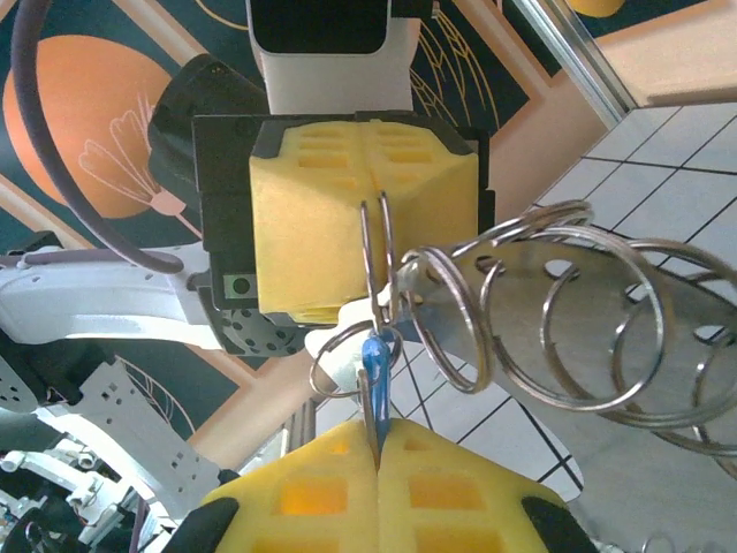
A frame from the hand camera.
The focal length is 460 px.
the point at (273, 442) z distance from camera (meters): 0.835
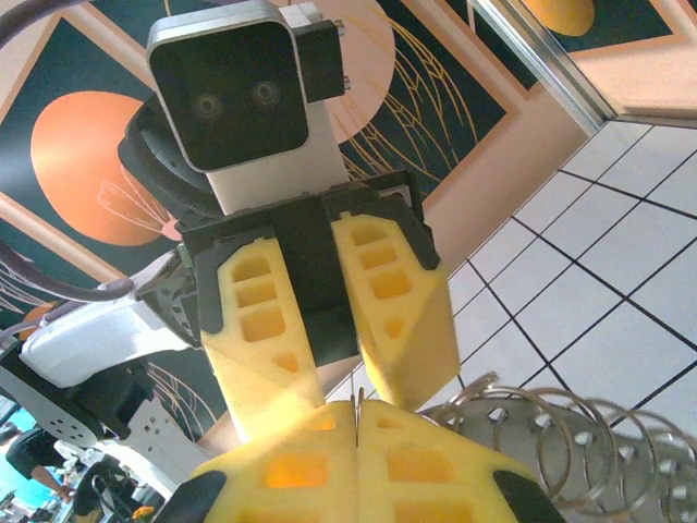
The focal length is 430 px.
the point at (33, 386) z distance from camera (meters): 0.366
